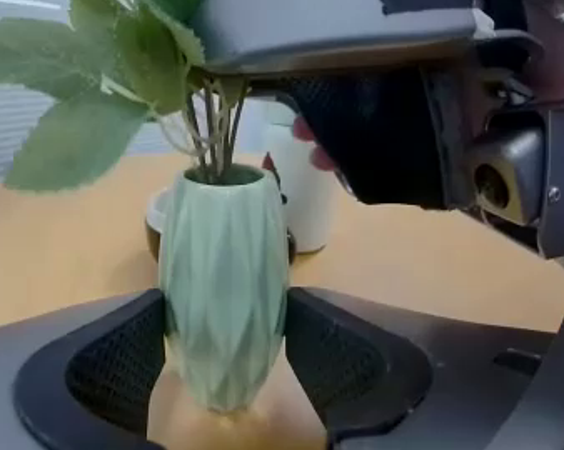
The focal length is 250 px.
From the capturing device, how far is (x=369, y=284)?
24.0cm

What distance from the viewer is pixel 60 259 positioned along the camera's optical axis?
0.196 m

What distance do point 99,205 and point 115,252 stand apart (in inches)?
5.82

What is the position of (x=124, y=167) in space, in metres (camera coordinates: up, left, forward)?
(0.131, 0.384, 0.526)

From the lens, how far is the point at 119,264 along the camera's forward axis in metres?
0.213

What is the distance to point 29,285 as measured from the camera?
6.07 inches

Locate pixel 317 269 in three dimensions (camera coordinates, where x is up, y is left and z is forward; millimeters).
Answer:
(-43, -35, 255)

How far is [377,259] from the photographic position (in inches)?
10.98

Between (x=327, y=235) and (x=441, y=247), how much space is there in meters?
0.151

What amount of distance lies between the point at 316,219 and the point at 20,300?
27.8cm

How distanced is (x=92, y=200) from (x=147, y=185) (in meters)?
0.113

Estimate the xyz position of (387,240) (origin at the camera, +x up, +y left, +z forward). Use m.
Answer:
(-0.022, -0.130, 0.318)

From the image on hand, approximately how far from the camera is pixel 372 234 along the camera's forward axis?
331 mm

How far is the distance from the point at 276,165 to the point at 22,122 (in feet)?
2.415

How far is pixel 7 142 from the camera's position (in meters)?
0.393

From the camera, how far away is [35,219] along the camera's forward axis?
0.246m

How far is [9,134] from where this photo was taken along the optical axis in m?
0.391
